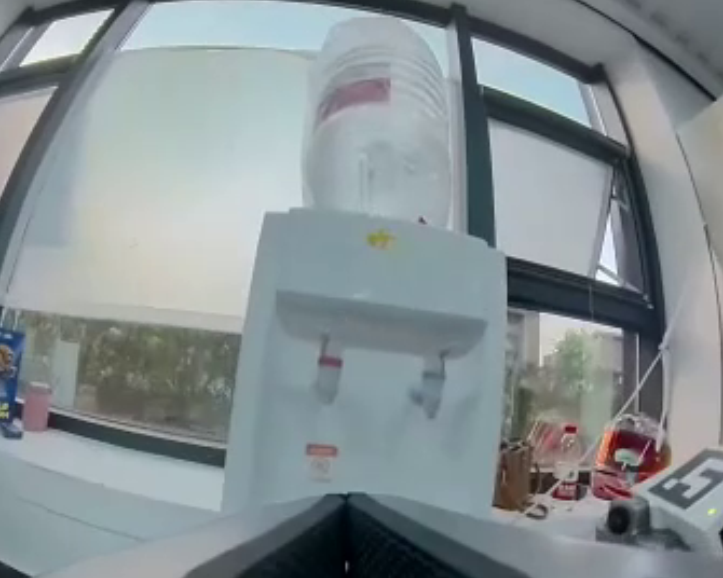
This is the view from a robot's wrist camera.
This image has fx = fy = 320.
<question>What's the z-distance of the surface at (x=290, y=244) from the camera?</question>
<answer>0.351 metres</answer>
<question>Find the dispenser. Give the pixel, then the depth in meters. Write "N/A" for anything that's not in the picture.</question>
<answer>(x=365, y=365), 0.359 metres</answer>
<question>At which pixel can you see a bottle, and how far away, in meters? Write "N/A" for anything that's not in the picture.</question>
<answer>(x=378, y=117), 0.472 metres</answer>
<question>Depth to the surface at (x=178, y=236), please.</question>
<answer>0.983 metres</answer>
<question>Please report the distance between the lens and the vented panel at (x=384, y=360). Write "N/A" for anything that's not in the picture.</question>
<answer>N/A</answer>
